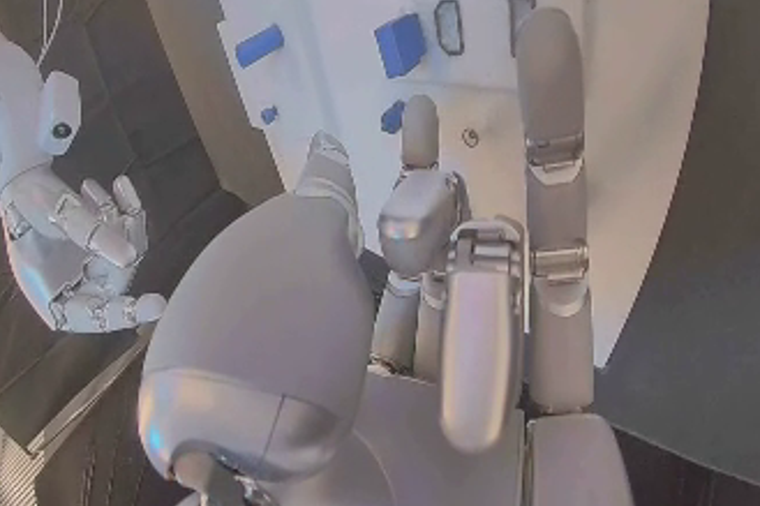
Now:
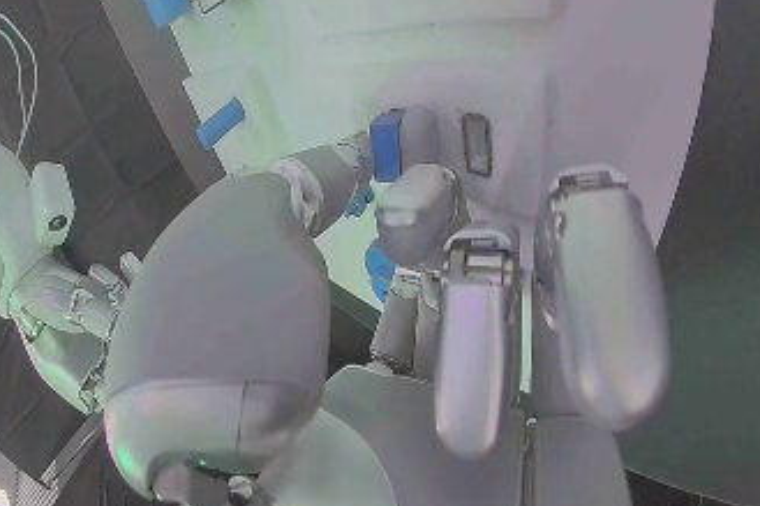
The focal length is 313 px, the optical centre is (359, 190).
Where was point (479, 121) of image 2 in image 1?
out of view
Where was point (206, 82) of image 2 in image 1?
[243, 16]
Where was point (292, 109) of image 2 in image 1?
[333, 29]
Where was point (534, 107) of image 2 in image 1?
out of view
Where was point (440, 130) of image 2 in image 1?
[486, 16]
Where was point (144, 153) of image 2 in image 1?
[160, 129]
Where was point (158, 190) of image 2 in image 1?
[171, 168]
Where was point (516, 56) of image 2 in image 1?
out of view
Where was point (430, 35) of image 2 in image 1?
out of view
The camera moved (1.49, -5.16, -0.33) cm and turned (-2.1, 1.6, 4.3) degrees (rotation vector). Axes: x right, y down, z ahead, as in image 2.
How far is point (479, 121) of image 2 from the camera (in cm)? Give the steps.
Match in image 1: out of view, so can't triangulate
Depth by eye ≈ 11.4 cm
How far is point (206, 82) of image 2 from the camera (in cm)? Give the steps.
Match in image 1: (243, 16)
Lens distortion: too large to triangulate
Depth by eye ≈ 26.4 cm
